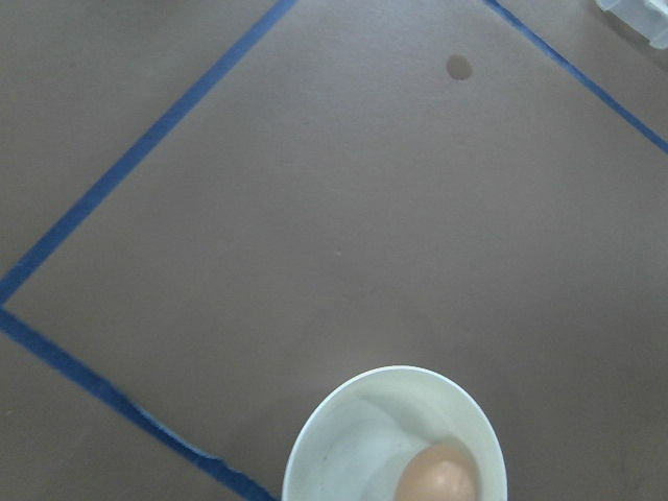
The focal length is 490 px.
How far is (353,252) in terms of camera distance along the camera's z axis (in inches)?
12.52

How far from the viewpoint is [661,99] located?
434 millimetres

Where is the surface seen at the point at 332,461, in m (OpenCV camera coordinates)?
(-0.001, 0.120, 0.279)

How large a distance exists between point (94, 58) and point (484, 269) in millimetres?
290

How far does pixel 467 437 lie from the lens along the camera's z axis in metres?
0.279

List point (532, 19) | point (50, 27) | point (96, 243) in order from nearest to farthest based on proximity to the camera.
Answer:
point (96, 243) < point (50, 27) < point (532, 19)

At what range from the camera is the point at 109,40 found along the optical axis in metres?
0.306

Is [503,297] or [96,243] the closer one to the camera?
[96,243]

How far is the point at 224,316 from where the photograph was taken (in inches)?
11.23

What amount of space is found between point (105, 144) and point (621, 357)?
38.0cm

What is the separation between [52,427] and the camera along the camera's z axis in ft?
0.804

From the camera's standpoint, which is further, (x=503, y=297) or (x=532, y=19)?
(x=532, y=19)

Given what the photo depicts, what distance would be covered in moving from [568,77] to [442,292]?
0.230 metres

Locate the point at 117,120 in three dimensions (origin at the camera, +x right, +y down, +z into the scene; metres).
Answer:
(-0.132, -0.081, 0.295)

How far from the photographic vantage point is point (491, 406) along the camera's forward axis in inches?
12.51

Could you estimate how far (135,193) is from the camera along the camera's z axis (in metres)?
0.287

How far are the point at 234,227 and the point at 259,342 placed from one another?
2.85 inches

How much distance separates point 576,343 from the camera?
348 mm

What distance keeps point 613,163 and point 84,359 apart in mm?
411

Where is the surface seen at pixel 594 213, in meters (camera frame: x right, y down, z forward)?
(0.204, -0.031, 0.382)

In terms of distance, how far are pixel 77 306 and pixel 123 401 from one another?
5.7cm

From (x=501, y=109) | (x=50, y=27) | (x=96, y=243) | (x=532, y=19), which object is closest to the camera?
(x=96, y=243)

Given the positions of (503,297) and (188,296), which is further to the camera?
(503,297)
